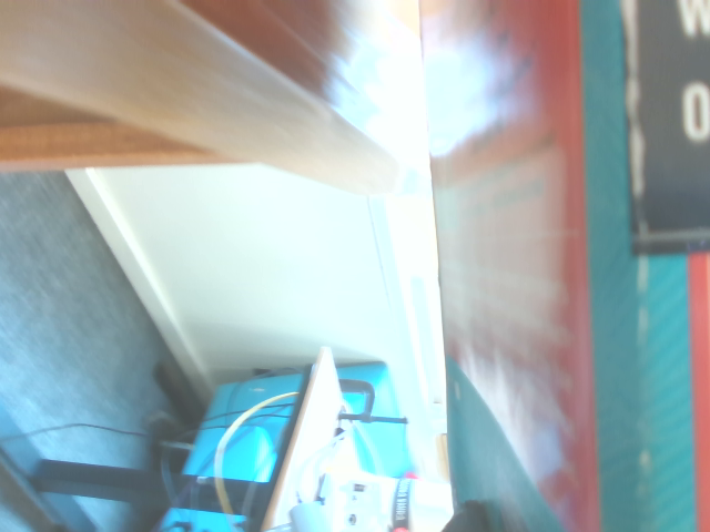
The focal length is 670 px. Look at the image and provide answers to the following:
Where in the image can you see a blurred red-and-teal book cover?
(533, 277)

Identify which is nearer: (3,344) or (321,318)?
(3,344)

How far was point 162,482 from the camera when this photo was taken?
5.395 ft

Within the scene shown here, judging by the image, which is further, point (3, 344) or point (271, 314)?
point (271, 314)

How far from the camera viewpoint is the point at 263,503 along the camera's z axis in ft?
3.719

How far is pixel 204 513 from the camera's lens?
158.7 cm

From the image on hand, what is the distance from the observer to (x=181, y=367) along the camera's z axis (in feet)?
8.980

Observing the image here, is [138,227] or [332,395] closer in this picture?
[332,395]

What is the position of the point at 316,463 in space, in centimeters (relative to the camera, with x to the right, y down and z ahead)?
(-7.9, 40.4, 133.3)

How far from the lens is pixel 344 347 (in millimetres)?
2557

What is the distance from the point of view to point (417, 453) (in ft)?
9.662

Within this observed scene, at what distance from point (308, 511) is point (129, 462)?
4.884ft

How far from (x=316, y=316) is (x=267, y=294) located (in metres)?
0.198

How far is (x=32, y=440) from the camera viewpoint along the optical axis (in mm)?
1894

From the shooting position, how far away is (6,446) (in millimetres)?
1704

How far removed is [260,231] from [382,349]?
68.9cm

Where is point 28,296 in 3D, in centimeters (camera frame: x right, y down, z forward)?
(-90.6, 10.2, 187.4)

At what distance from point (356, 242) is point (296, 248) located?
207mm
